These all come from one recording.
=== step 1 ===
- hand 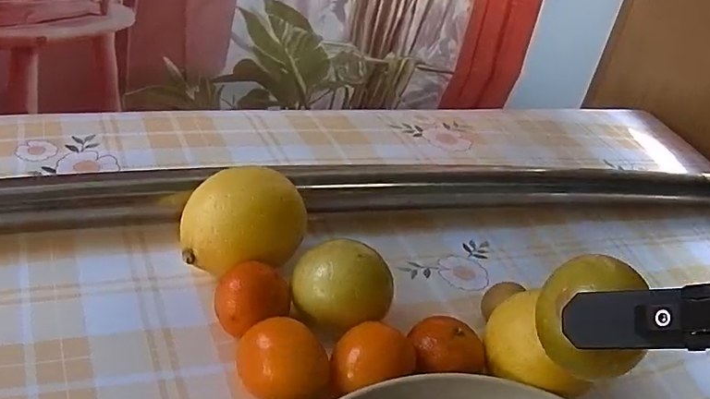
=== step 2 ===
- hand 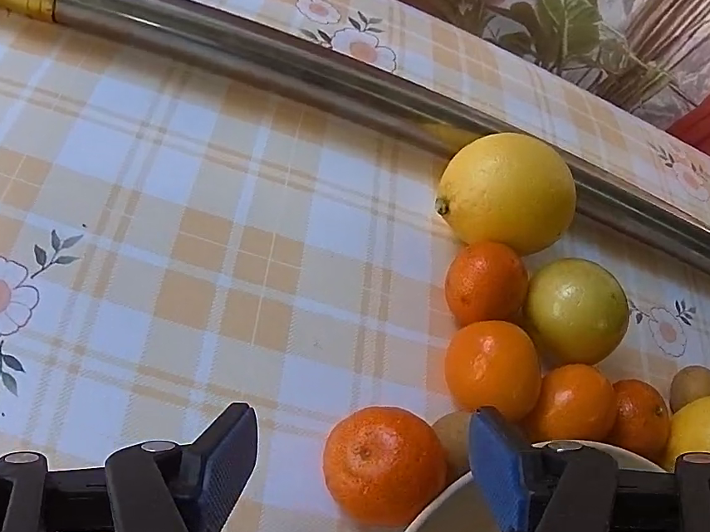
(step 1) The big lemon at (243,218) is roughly 61 mm across.
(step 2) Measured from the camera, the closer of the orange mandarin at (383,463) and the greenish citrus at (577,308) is the orange mandarin.
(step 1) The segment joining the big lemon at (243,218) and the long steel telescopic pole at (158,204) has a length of 65 mm.
